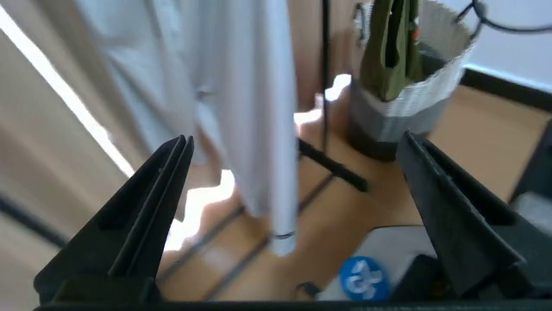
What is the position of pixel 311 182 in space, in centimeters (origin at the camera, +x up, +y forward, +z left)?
(-11.0, 107.0, -14.7)

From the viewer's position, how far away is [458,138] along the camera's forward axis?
44.22 inches

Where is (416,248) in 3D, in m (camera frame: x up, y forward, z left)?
(-0.211, 0.619, -0.318)

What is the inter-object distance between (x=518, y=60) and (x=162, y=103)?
1376 millimetres

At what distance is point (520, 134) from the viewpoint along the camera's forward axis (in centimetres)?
111.2

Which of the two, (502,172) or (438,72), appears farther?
(502,172)

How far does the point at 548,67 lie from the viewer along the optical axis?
3.544 feet

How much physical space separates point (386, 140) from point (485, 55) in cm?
69.8

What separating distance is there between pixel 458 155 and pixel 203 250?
1006 millimetres

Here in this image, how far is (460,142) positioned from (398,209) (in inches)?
16.12

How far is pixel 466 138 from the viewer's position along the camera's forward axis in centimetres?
112.1

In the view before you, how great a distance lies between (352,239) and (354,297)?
0.359m

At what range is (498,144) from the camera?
3.571 ft

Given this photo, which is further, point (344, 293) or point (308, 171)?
point (308, 171)

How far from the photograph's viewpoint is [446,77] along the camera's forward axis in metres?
0.736

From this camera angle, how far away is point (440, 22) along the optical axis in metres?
0.929

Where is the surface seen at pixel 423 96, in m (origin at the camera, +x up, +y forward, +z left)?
(0.155, 0.756, -0.406)

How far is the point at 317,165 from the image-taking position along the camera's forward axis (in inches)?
43.95

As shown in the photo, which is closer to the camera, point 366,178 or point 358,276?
point 358,276

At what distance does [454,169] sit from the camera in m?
0.113

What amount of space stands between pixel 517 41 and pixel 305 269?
120.4 centimetres
